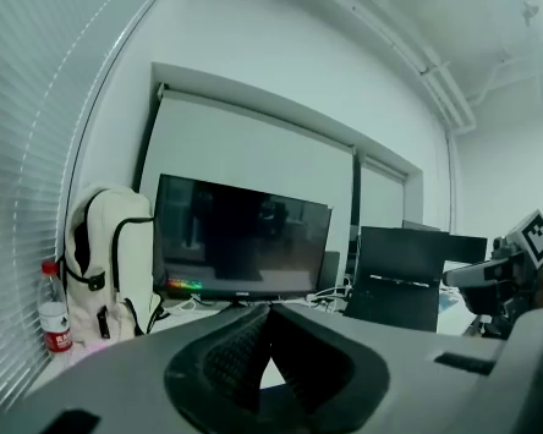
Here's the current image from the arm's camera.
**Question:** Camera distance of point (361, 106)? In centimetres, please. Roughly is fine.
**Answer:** Roughly 114 cm from the viewpoint.

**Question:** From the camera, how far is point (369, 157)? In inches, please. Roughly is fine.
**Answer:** Close to 56 in.

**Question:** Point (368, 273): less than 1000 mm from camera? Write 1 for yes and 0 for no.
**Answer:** 1

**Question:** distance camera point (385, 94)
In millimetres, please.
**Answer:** The camera is 1308 mm from point (385, 94).

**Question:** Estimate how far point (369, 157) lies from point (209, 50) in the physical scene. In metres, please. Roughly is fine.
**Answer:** I get 1.38 m.

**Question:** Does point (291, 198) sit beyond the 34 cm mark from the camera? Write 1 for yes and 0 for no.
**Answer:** 1

